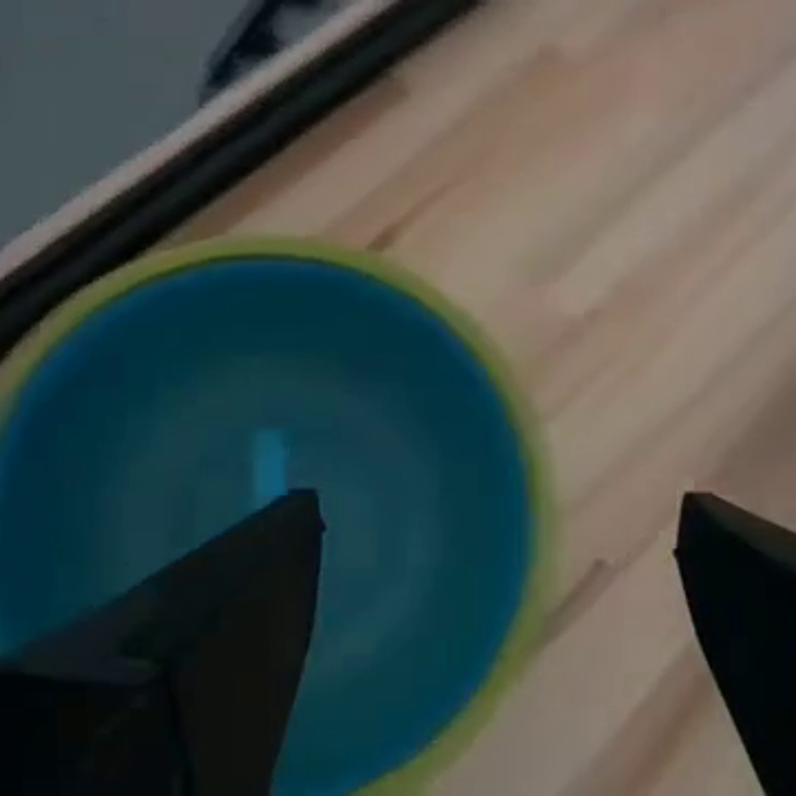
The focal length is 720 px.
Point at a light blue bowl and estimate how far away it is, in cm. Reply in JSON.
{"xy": [248, 487], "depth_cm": 29.4}
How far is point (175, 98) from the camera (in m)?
1.317
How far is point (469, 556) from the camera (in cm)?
26.8
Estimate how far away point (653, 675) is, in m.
0.314
